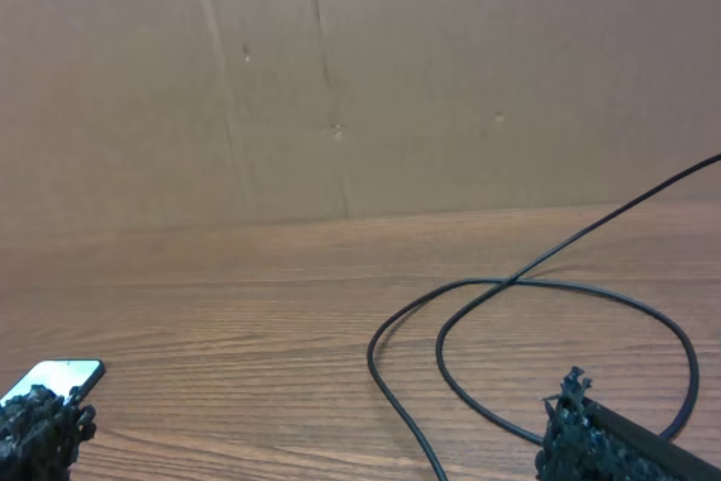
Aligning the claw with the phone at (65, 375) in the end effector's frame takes 0.225 m left and 0.220 m down.
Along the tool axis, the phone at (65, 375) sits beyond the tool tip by 0.269 m.
